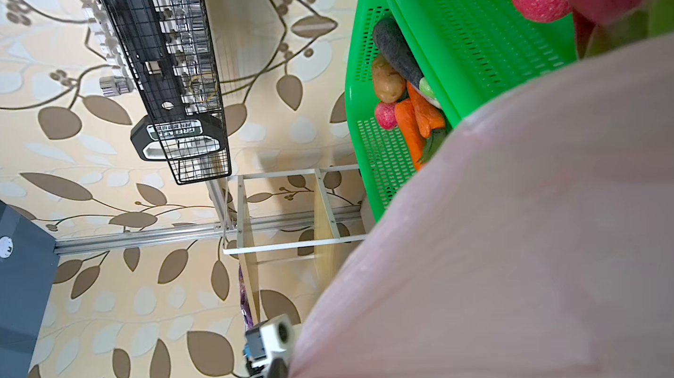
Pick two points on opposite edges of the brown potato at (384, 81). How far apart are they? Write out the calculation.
Real size ~ 6.6 cm
Edge pixels: (371, 67), (399, 97)
Size in pixels = sqrt((399 - 371)**2 + (97 - 67)**2) = 41 px
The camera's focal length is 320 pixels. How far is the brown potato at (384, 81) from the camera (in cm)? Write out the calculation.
Depth = focal length * real size / size in pixels = 320 * 6.6 / 41 = 51.5 cm
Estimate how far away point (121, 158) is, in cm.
70.5
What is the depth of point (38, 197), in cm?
78.3
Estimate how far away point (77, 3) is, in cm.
44.3
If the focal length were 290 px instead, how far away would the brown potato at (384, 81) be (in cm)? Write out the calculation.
Depth = focal length * real size / size in pixels = 290 * 6.6 / 41 = 46.7 cm
